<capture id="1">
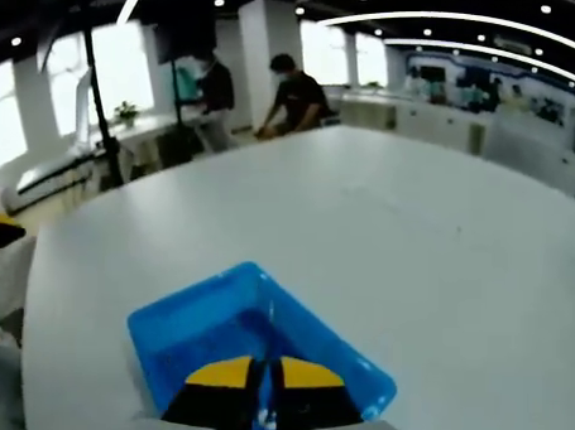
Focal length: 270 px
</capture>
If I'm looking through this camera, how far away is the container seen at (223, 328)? 23.0 centimeters
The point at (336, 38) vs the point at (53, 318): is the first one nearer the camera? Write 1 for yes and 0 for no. 0
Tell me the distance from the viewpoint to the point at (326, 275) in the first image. 30.0 centimeters
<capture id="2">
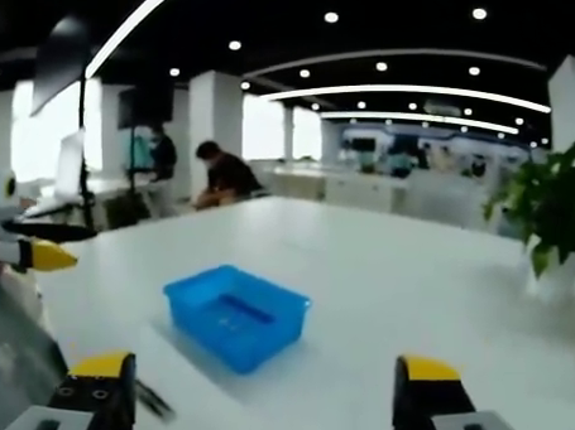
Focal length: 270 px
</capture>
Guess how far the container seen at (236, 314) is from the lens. 36.8 centimeters
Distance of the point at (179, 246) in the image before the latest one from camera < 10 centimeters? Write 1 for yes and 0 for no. 0
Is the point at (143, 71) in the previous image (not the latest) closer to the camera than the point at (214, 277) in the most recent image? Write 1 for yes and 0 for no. 0
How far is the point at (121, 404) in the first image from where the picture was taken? 14.9 centimeters
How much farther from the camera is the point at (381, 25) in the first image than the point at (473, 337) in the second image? 422.3 centimeters
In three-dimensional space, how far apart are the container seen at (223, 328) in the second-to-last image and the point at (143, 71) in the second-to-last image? 435.6 centimeters
